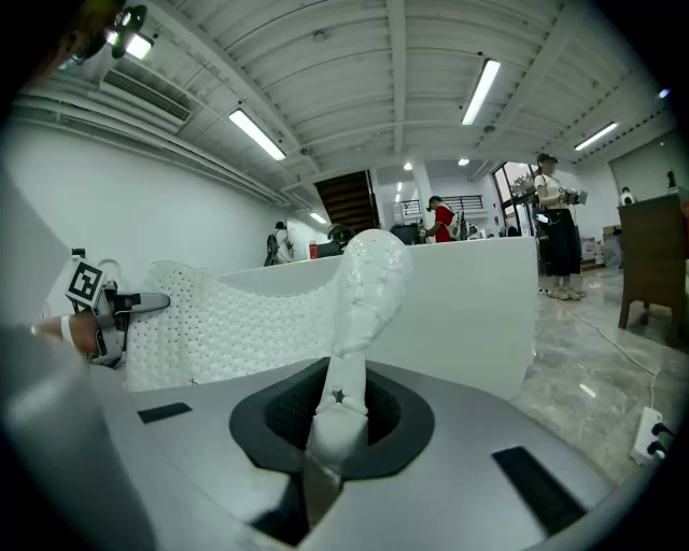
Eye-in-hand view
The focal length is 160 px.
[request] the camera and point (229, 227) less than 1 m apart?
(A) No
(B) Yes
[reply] A
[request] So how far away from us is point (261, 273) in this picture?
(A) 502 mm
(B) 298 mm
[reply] A
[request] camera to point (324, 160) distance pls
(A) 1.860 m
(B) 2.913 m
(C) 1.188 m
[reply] B
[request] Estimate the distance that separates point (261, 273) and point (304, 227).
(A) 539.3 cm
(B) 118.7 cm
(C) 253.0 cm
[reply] A
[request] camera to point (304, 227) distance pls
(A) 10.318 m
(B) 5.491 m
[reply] B
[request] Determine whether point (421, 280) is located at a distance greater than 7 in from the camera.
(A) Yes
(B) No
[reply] A
